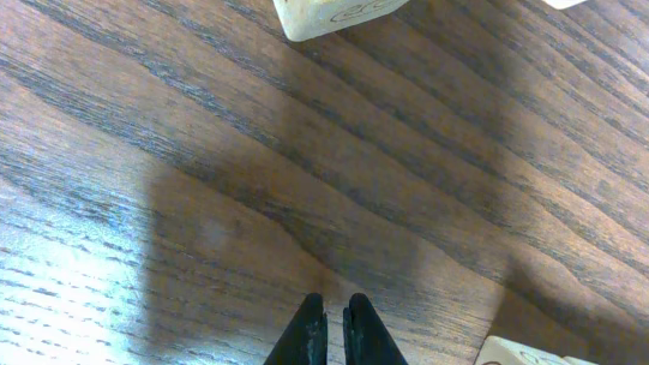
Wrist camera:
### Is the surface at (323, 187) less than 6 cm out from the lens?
No

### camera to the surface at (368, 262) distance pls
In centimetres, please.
10.4 cm

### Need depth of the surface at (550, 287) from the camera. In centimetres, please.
11.8 cm

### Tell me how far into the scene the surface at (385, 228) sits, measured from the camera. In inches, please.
4.1 in

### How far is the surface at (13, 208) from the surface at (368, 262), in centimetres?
8.3 cm

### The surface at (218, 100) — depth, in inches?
3.6 in

